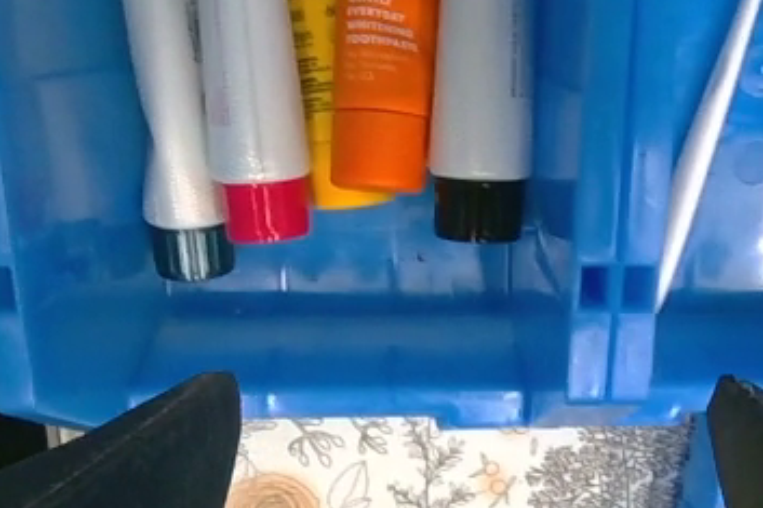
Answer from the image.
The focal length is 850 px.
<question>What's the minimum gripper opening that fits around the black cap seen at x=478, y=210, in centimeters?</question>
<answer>1.7 cm</answer>
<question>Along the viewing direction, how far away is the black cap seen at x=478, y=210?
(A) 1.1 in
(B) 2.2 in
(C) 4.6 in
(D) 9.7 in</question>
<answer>(D) 9.7 in</answer>
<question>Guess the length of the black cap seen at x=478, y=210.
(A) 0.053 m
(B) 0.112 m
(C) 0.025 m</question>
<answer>(C) 0.025 m</answer>
